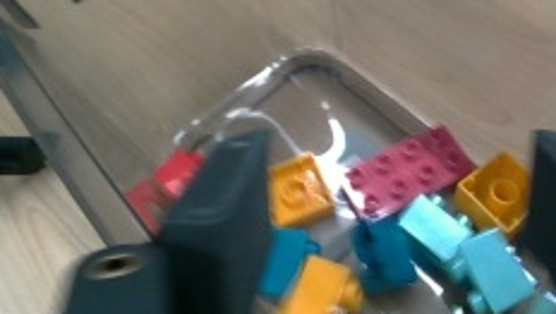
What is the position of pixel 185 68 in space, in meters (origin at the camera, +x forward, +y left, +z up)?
(0.296, 0.049, 0.049)

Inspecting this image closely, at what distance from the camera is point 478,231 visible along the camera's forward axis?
233 mm

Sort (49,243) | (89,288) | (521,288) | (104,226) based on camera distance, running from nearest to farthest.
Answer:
(89,288), (104,226), (521,288), (49,243)

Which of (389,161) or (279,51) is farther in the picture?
(279,51)

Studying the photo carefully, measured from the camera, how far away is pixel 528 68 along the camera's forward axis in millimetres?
193

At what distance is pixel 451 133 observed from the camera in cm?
26.9

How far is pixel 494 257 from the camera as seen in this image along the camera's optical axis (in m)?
0.205

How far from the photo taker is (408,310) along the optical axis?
0.775 feet

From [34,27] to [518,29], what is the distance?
0.632 feet

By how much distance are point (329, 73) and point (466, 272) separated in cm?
15.2

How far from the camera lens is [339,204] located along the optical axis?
0.878 feet

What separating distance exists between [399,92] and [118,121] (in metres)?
0.152

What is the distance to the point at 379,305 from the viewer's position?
24.1cm

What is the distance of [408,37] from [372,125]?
58mm

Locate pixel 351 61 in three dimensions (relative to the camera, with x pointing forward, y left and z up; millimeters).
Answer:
(314, -45, 59)

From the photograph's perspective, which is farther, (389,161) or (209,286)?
(389,161)

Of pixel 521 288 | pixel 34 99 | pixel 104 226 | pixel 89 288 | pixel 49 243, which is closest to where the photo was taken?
pixel 89 288

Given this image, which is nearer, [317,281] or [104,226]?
[104,226]

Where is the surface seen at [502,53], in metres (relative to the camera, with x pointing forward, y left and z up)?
(0.202, -0.092, 0.042)

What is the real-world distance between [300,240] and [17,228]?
0.535ft

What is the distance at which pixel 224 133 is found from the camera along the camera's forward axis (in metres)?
0.309

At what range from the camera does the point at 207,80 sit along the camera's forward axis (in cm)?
31.1

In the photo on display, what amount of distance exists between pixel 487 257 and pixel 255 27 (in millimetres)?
182
